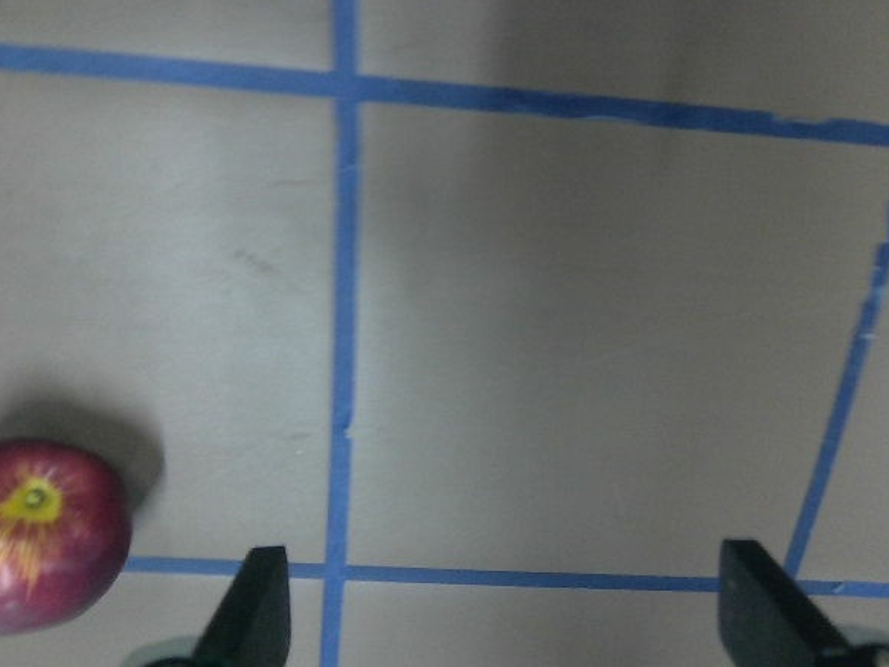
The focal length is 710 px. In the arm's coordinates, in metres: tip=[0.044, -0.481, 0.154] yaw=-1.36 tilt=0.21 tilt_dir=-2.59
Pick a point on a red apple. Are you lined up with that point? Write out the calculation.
Red apple: at (41, 522)
Where the gripper would land: (449, 324)
Error right in the image ≈ -0.162 m
Error up in the image ≈ -0.056 m
Image right, in the arm's axes = (cos(yaw), sin(yaw)) = (cos(-1.36), sin(-1.36)) = (0.209, -0.978)
Image up, in the arm's axes = (-sin(yaw), cos(yaw)) = (0.978, 0.209)
Move = error right × image right + error up × image up = -0.162 × (0.209, -0.978) + (-0.056) × (0.978, 0.209) = (-0.089, 0.147) m
New position = tip + move = (0.044, -0.481) + (-0.089, 0.147) = (-0.045, -0.334) m
Length of the move = √((-0.089)² + 0.147²) = 0.172 m
Lined up (within 0.02 m)? 0.172 ≥ 0.02, so no
